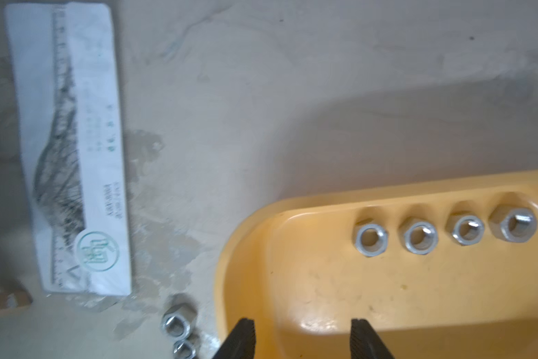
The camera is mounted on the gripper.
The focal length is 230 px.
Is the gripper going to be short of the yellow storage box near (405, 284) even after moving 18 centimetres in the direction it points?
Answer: no
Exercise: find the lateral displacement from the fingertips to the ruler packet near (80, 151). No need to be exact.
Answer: 18 centimetres left to line up with the ruler packet near (80, 151).
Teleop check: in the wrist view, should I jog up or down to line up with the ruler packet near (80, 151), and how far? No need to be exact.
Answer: Go 4 centimetres up.
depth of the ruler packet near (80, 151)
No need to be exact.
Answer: 18 centimetres.
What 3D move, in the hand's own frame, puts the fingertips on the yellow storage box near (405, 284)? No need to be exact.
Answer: The hand-frame displacement from the fingertips to the yellow storage box near (405, 284) is 8 centimetres right, 5 centimetres down and 8 centimetres forward.
